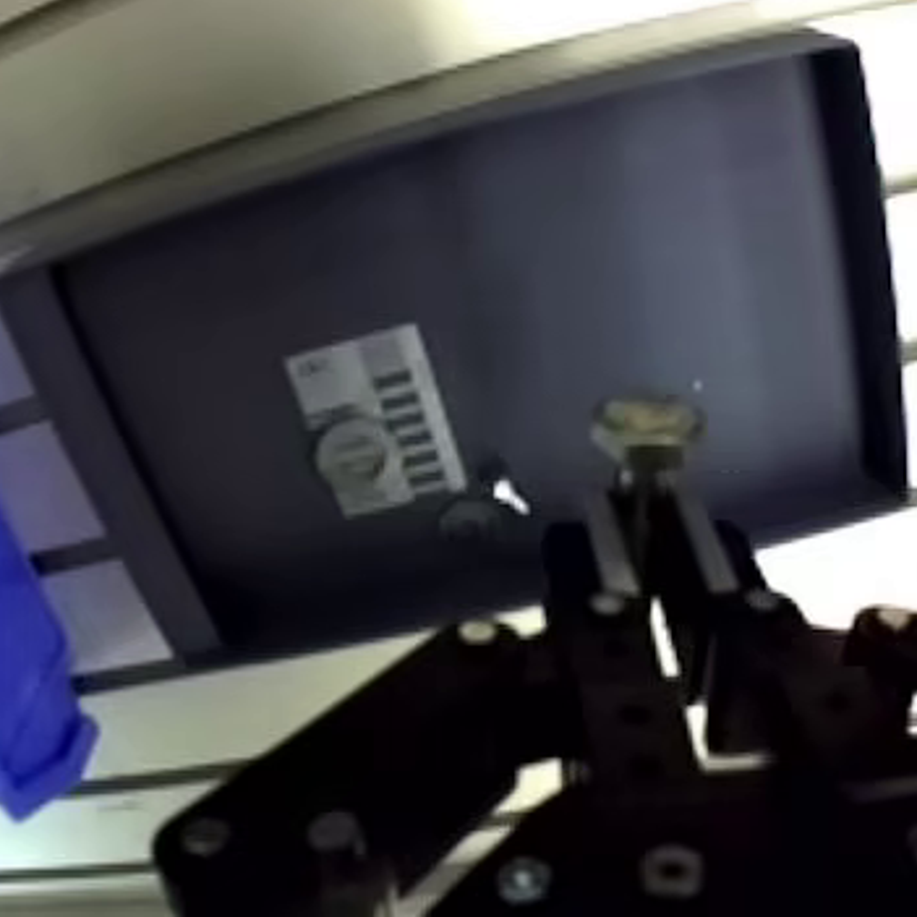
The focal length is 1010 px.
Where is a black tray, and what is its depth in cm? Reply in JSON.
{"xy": [717, 275], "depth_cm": 24.5}
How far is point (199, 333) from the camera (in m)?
0.25
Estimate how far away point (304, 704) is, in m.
0.33
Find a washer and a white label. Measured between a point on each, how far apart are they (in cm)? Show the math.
Washer: pixel (353, 463), depth ≈ 27.0 cm
White label: pixel (380, 401), depth ≈ 26.1 cm
Offset across the image ≈ 1.8 cm
Depth offset = 27.0 - 26.1 = 0.9 cm
Total distance = sqrt(offset across the image^2 + depth offset^2) = sqrt(1.8^2 + 0.9^2) = 2.0 cm
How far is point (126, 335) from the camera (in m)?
0.25
